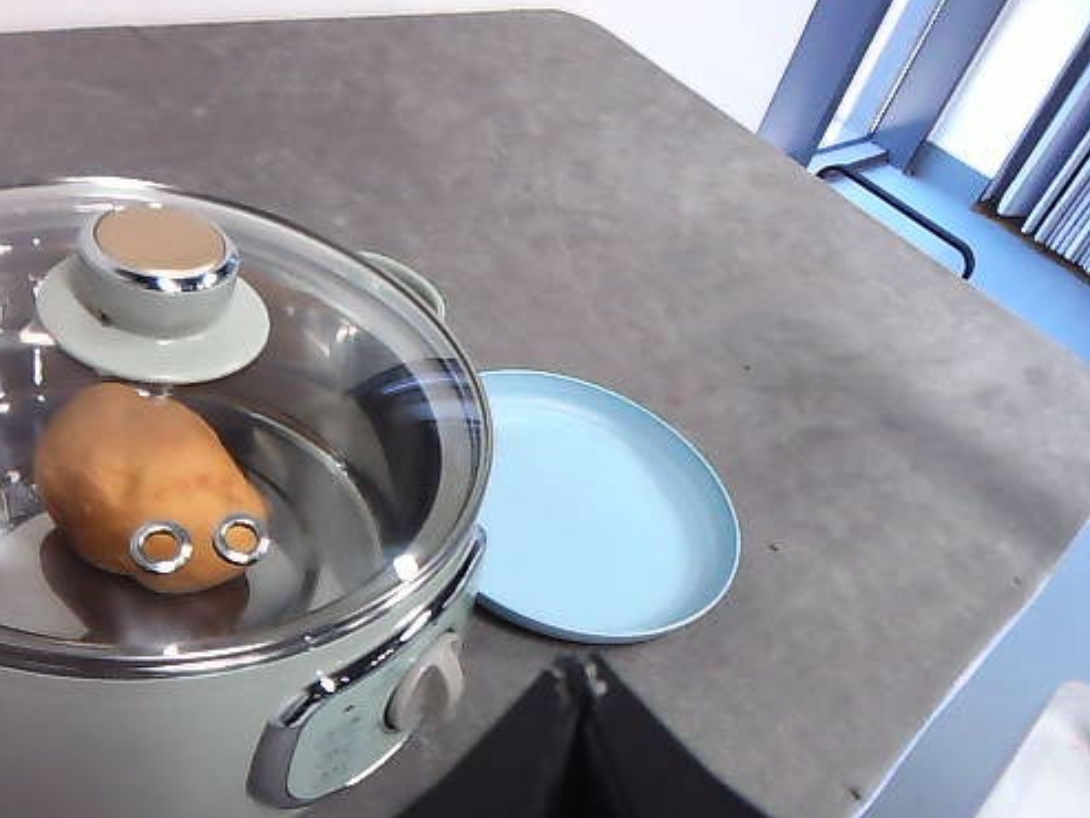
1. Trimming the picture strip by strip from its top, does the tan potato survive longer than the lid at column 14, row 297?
yes
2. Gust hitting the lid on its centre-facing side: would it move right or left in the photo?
left
